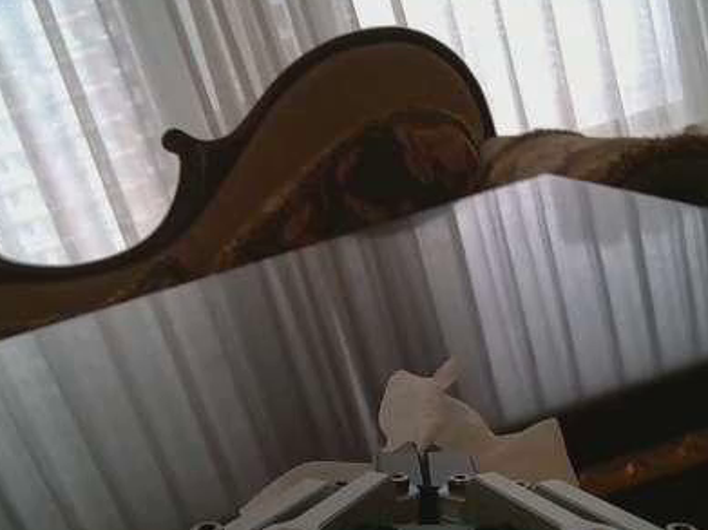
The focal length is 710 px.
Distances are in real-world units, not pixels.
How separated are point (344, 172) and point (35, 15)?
1303mm

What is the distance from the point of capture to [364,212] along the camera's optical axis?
1.608 m

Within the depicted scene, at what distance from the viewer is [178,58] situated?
2.356 m

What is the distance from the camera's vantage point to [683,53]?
101.67 inches

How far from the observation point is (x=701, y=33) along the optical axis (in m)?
2.582

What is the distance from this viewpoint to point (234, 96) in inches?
94.41

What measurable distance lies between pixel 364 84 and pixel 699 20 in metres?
1.520

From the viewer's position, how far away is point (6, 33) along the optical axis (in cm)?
227.2

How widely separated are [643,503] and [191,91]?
2309 millimetres

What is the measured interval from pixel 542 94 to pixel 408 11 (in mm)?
554

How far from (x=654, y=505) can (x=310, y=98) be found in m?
1.643

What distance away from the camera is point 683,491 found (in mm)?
265

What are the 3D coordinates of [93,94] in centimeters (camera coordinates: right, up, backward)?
(-83.6, 54.6, -233.7)

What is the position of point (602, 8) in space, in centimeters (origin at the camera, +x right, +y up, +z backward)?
(87.1, 90.1, -248.1)

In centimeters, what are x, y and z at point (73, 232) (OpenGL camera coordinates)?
(-93.3, 10.7, -240.3)

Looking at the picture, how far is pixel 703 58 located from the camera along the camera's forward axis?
2600 millimetres

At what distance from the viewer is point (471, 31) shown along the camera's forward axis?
2.461 m

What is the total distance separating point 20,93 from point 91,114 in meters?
0.219
